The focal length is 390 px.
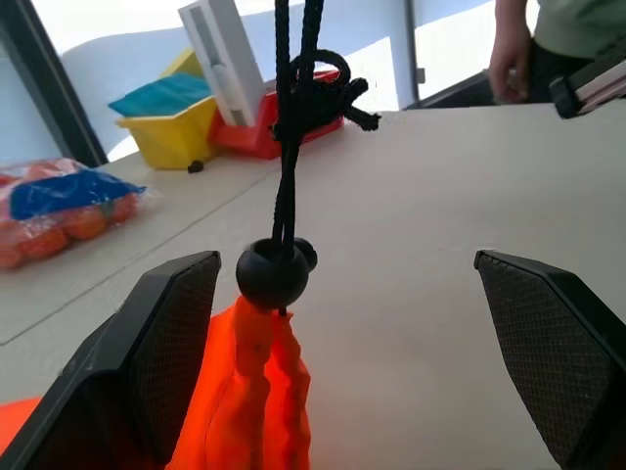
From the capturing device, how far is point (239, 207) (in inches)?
15.04

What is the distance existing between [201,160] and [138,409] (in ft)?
1.641

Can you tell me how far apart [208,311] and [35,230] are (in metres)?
0.344

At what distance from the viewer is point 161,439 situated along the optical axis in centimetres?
6.6

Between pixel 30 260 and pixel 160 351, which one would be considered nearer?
pixel 160 351

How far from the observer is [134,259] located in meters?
0.329

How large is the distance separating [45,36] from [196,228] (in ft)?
2.214

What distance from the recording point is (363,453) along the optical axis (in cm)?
14.0

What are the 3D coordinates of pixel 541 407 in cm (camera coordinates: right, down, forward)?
(4.6, 3.4, 7.5)

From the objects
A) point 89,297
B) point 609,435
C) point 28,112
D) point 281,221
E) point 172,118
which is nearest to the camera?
point 609,435

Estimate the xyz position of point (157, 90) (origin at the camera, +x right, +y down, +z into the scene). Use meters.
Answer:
(-0.233, -0.224, 0.586)

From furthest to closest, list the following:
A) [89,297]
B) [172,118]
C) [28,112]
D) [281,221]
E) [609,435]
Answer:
1. [28,112]
2. [172,118]
3. [89,297]
4. [281,221]
5. [609,435]

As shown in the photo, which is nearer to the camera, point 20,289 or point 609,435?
point 609,435

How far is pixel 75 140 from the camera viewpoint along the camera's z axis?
80.7cm

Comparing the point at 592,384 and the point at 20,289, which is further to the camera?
the point at 20,289

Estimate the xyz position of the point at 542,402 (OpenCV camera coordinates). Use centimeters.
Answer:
(4.6, 3.3, 7.5)

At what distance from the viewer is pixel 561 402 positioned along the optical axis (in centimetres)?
6.9

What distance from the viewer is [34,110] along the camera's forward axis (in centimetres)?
77.9

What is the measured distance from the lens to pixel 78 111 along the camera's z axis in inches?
31.42

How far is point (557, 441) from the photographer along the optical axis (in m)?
0.070

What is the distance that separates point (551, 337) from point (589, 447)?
0.019 metres

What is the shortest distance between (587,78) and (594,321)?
12.3 cm

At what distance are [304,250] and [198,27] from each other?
43.9 centimetres
